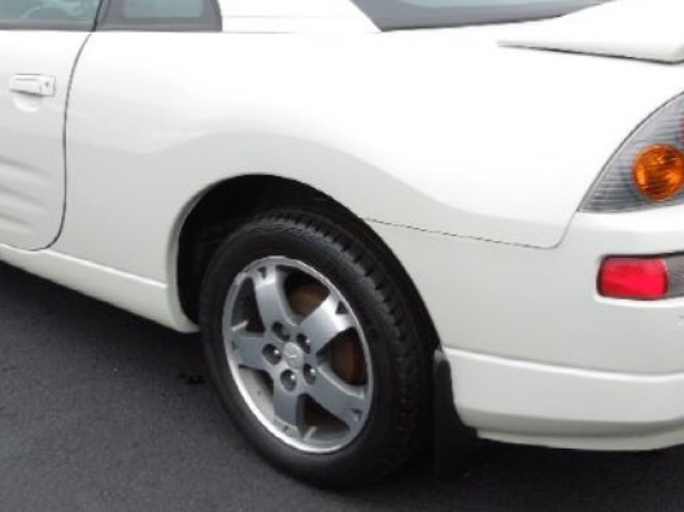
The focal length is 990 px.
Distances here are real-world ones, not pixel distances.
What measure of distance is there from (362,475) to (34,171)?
4.27 feet

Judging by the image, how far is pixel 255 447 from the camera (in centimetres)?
260

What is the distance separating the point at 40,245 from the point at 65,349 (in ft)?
1.49

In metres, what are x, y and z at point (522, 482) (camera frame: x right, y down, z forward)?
(0.45, 0.57, 2.52)

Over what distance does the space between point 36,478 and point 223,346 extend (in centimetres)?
57

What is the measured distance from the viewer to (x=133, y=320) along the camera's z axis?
349cm

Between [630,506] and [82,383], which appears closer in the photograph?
[630,506]

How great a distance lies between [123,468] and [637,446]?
1.29 meters

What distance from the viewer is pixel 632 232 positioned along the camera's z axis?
6.02ft

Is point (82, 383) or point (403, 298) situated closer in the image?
point (403, 298)

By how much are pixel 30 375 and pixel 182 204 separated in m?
0.96

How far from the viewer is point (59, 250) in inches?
114

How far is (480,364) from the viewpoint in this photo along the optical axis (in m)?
2.05

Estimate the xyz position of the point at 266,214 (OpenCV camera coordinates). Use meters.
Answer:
(-0.18, -0.10, 2.40)

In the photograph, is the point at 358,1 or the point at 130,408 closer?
the point at 358,1

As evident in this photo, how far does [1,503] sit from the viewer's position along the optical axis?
244cm

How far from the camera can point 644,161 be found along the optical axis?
186 cm

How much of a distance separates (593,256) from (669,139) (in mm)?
271

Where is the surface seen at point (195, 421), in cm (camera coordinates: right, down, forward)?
(-41, 46, 282)

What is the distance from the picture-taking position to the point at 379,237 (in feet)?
7.01

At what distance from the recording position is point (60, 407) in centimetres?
290
